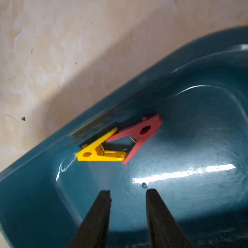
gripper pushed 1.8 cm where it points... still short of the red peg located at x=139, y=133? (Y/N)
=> Y.
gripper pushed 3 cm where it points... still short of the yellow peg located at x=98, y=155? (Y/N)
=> Y.
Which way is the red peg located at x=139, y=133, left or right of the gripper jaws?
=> Right.
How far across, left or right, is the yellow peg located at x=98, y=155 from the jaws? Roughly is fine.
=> Left by 3 cm.
